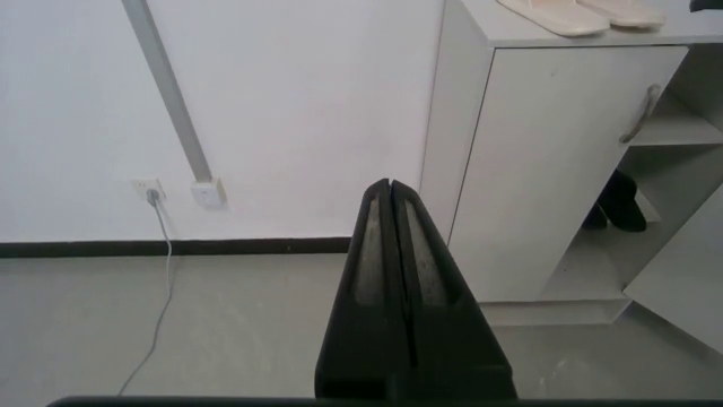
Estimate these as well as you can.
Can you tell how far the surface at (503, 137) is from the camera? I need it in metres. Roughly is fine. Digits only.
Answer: 0.49
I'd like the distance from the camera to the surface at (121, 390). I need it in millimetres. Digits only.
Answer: 777
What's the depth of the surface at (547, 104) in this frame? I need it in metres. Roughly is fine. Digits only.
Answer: 0.46
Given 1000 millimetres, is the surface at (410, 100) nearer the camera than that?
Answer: yep
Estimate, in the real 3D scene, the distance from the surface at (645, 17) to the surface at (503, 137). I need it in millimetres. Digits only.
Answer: 194
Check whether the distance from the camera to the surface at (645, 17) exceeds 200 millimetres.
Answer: yep
